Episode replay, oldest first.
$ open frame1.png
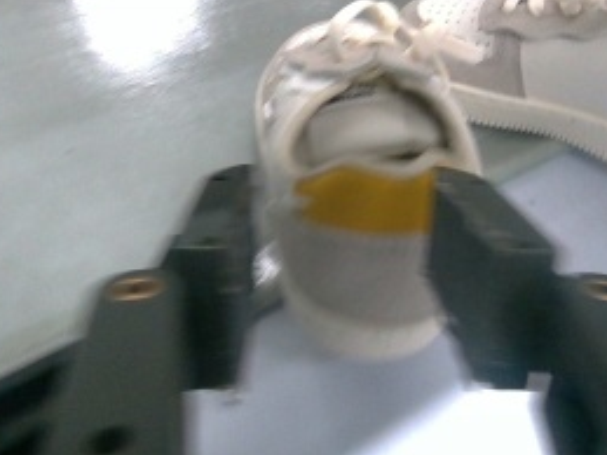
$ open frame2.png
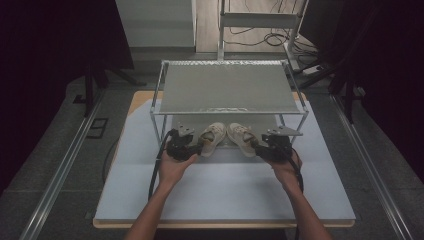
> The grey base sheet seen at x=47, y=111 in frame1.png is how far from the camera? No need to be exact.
24 centimeters.
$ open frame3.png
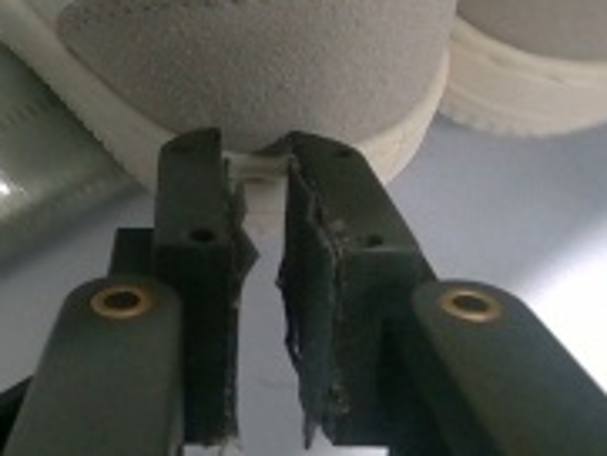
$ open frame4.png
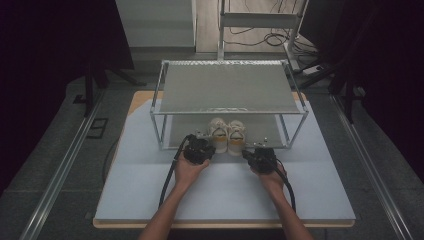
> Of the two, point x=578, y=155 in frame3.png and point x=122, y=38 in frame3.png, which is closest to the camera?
Point x=122, y=38 in frame3.png.
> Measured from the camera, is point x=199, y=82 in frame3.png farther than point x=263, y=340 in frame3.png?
Nope.
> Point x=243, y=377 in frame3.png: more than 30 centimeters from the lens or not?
Nope.
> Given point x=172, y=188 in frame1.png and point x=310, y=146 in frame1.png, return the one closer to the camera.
Point x=310, y=146 in frame1.png.
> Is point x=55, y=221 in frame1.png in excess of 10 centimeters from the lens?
Yep.
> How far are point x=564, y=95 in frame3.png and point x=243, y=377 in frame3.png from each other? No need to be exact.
8 centimeters.
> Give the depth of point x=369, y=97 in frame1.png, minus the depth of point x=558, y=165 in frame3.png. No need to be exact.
-3 centimeters.
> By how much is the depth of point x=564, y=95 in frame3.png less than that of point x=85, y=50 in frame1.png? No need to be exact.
11 centimeters.
